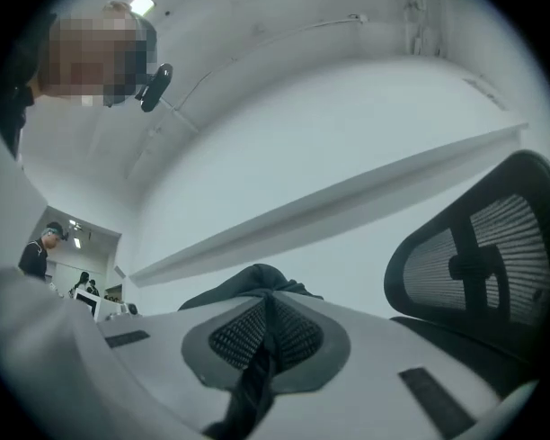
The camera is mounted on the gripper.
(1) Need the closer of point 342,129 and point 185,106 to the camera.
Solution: point 342,129
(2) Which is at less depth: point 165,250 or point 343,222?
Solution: point 343,222
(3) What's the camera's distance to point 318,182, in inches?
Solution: 20 in
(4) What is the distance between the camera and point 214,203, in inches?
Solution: 29 in
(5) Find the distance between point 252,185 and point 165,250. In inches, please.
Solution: 31 in
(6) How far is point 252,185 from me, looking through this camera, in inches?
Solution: 26 in
